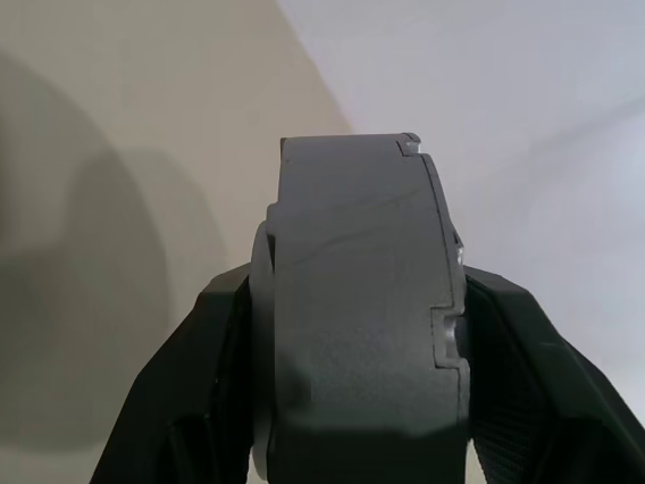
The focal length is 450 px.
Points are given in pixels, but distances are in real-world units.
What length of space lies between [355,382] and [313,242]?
0.023m

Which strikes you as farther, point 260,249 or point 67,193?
point 67,193

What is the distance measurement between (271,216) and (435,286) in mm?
30

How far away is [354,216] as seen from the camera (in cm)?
8.0

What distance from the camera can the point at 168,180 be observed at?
212 mm

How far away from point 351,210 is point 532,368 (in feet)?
0.125

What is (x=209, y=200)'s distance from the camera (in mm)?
234

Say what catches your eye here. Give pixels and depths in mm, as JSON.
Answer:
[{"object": "housing", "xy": [362, 317], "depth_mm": 71}]

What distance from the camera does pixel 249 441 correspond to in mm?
78

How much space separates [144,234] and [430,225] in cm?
14.6

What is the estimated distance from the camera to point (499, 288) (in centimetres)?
7.9

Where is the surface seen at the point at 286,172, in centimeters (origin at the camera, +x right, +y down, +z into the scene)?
(-0.7, -1.4, 8.9)

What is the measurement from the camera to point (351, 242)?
0.251 feet

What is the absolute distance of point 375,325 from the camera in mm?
70

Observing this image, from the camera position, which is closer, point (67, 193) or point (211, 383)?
point (211, 383)

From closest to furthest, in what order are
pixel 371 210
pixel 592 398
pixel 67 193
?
pixel 592 398
pixel 371 210
pixel 67 193

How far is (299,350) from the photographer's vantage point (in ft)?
0.227

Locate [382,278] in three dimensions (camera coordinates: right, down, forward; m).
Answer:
(0.010, 0.006, 0.073)
